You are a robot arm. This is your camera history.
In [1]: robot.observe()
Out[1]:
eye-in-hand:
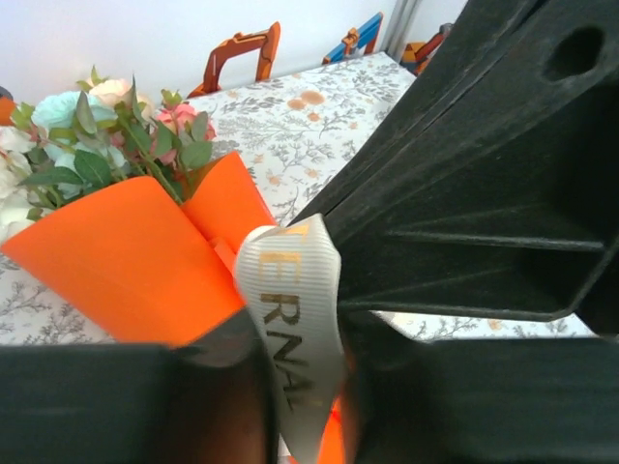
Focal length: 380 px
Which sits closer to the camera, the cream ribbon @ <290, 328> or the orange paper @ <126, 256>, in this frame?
The cream ribbon

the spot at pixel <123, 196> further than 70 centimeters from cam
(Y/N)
N

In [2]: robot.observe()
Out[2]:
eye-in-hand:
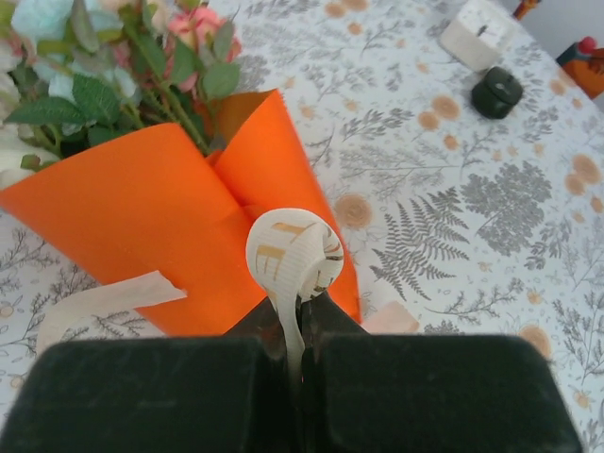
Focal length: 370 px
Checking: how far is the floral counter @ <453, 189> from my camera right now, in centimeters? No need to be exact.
~44 centimeters

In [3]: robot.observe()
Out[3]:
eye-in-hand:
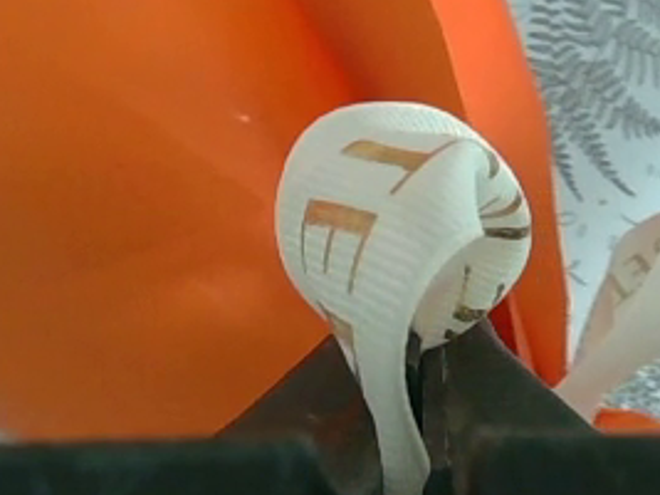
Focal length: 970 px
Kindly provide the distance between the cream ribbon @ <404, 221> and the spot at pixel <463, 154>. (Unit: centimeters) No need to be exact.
~1 centimeter

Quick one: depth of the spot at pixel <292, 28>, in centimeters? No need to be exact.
~18 centimeters

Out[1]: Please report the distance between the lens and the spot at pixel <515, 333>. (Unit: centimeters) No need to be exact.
~45 centimeters

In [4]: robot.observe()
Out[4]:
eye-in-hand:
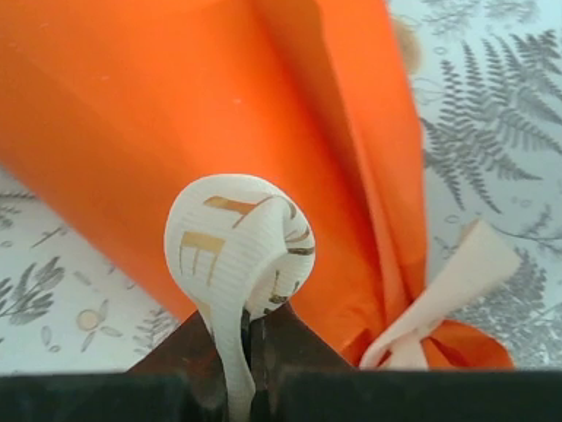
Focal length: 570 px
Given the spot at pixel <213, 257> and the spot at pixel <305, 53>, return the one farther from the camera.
The spot at pixel <305, 53>

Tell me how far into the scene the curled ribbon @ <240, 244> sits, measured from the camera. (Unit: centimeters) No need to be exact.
~10 centimeters

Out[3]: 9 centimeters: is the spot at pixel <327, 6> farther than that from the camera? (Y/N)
Y

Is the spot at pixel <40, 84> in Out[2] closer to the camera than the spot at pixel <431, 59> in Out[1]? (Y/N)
N

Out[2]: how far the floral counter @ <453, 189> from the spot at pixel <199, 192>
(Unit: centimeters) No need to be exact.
~31 centimeters

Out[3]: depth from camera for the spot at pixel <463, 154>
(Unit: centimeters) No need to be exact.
~10 centimeters

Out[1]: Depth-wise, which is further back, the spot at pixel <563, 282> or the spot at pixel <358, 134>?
The spot at pixel <358, 134>

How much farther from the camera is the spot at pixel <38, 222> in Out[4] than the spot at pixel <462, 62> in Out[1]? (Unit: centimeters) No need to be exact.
17 centimeters

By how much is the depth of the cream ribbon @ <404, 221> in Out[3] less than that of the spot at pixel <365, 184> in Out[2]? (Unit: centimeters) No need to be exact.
31 centimeters

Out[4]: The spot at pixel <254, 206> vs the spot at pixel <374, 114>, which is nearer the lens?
The spot at pixel <254, 206>

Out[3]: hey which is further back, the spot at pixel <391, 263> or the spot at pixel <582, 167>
The spot at pixel <582, 167>

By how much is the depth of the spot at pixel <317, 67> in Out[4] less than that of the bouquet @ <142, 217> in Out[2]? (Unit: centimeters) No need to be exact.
5 centimeters

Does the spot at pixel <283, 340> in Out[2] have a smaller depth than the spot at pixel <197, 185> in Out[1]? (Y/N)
Y

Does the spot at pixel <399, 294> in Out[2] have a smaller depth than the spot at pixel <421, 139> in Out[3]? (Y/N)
N

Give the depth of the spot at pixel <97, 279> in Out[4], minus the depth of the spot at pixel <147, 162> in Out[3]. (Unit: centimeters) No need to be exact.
9 centimeters

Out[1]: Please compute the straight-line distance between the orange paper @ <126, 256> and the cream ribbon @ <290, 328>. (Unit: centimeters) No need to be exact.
~26 centimeters

